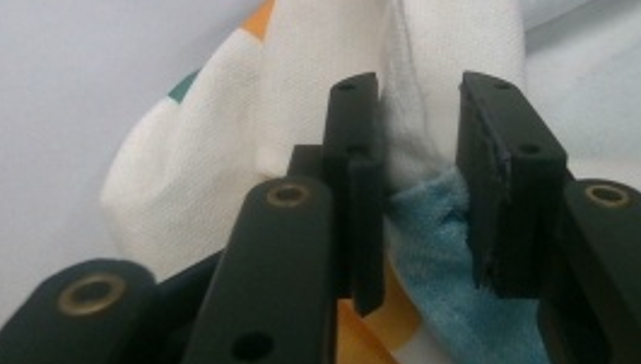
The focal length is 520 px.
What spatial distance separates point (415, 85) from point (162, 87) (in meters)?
0.10

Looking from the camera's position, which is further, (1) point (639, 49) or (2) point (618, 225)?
(1) point (639, 49)

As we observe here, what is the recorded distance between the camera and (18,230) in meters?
0.16

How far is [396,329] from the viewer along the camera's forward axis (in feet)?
0.32

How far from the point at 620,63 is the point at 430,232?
11.1 cm

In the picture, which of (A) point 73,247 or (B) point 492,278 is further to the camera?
(A) point 73,247

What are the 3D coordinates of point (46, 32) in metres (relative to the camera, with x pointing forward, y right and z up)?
(0.186, -0.092, 0.051)

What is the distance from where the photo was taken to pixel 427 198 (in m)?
0.10

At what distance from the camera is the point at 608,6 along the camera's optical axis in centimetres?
16.6

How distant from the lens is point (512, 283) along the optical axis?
0.09 m

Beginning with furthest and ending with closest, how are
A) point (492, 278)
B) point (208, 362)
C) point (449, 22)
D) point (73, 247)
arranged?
point (73, 247) → point (449, 22) → point (492, 278) → point (208, 362)

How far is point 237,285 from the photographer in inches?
2.48

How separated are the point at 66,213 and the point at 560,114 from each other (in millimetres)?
151

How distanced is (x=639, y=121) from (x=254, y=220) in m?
0.14

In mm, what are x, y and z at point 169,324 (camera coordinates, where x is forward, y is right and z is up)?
(71, -19, -19)

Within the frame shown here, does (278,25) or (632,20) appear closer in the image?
(278,25)

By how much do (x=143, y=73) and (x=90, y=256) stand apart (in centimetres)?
6.2

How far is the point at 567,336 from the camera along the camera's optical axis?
0.07 metres

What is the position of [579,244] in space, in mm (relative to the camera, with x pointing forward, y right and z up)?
(69, 36, -9)

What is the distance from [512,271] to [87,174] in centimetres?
13.2

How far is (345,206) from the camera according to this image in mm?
85

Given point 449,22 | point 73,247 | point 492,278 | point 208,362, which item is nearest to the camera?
point 208,362

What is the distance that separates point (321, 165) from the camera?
0.09 m
